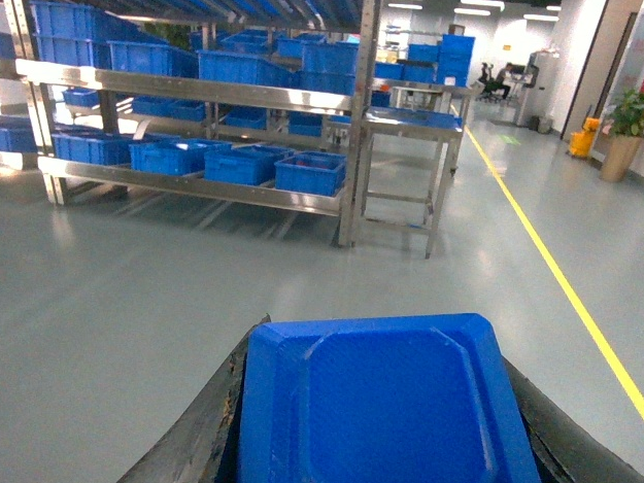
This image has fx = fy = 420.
Seen from the camera, point (543, 403) lies at a depth of 7 cm.
The camera's distance to point (309, 393) comes out to 7 cm.
In terms of distance to the camera, between point (512, 415) and point (283, 187) the larger belongs to point (283, 187).
In camera coordinates, point (496, 418) has a depth of 6 cm.
The estimated depth of point (391, 373) from the camera is 7 cm.
Along the camera's viewing axis, point (121, 73) is 219 cm out.
